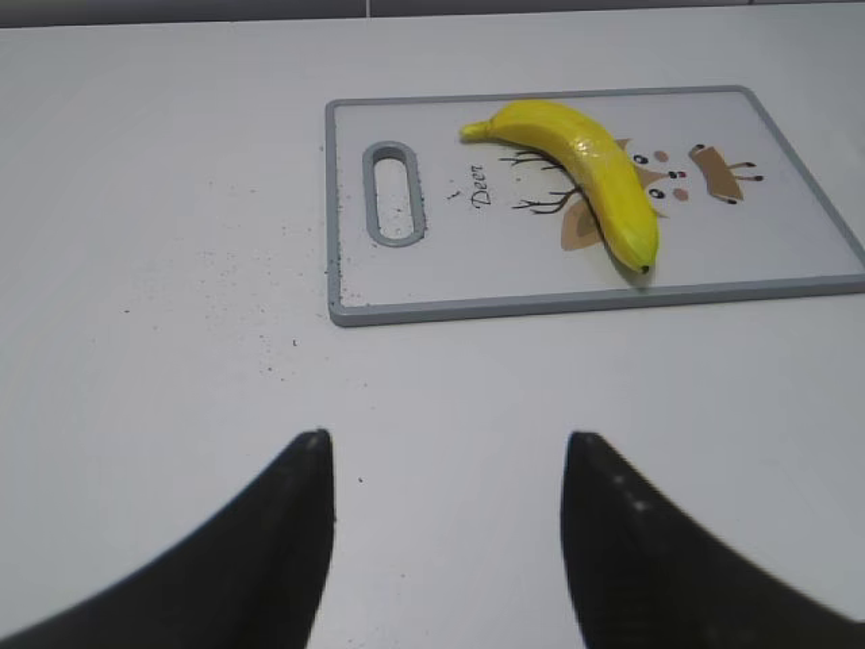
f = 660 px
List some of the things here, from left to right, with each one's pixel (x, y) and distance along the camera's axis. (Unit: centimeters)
- gray cutting board: [425, 225]; 44.7 cm
- yellow banana: [604, 173]; 43.6 cm

